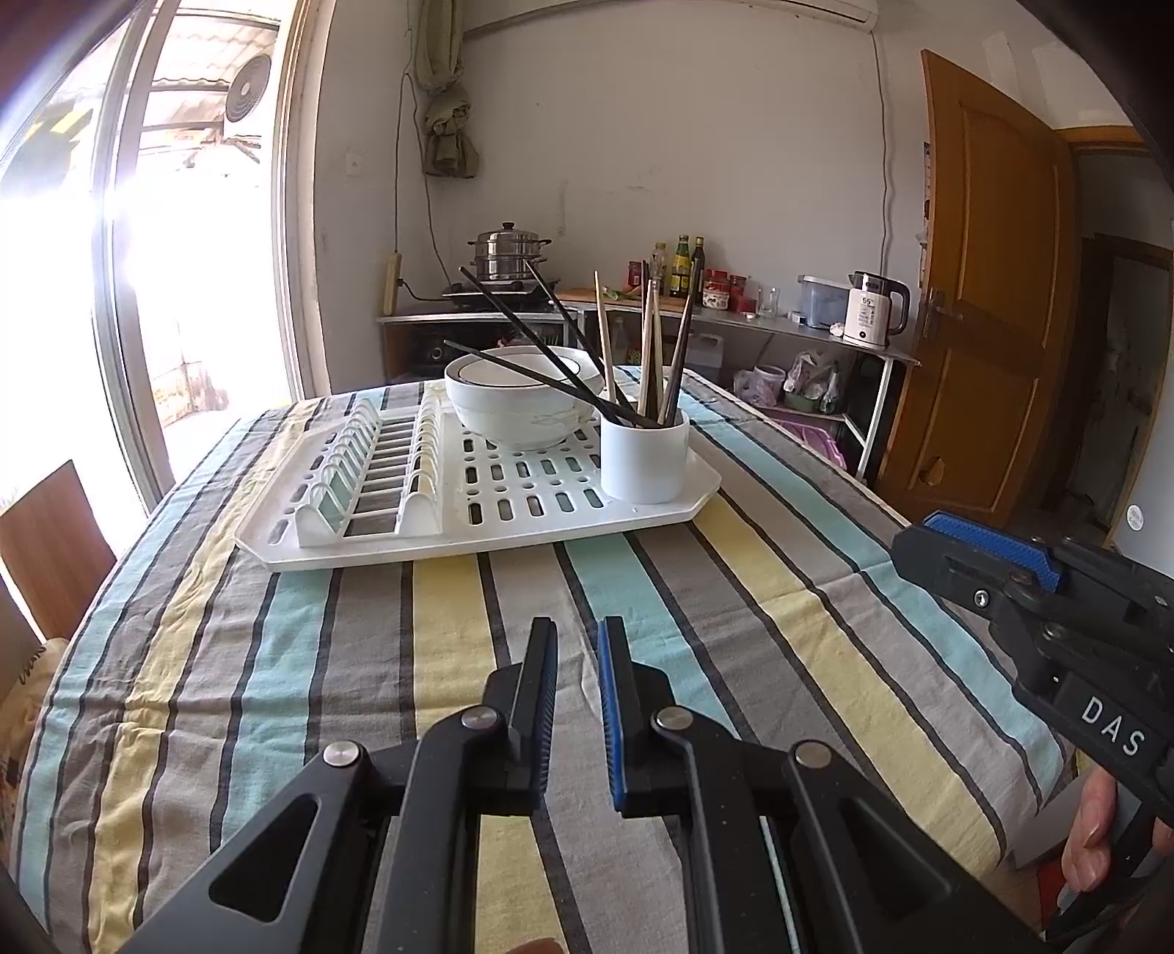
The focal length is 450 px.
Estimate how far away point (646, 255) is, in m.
1.536
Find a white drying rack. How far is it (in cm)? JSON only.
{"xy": [393, 485], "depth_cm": 36.5}
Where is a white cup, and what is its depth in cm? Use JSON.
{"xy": [642, 461], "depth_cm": 32.1}
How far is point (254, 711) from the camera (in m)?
0.175
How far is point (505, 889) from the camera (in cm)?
12.6
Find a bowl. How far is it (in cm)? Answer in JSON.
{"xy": [503, 405], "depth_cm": 36.3}
